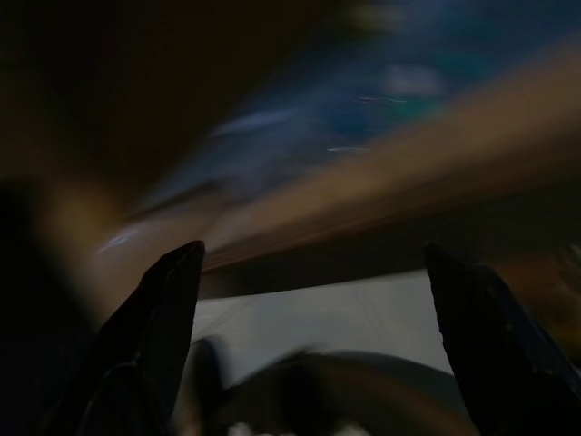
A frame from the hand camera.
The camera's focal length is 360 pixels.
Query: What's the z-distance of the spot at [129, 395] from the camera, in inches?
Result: Its depth is about 2.5 in.
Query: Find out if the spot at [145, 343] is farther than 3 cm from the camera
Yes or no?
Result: yes
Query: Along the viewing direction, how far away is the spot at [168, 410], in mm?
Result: 75 mm, roughly.
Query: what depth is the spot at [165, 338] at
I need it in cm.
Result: Maybe 7.6 cm.
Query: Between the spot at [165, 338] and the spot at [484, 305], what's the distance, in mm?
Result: That's roughly 67 mm.
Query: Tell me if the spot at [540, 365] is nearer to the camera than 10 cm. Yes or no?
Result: yes
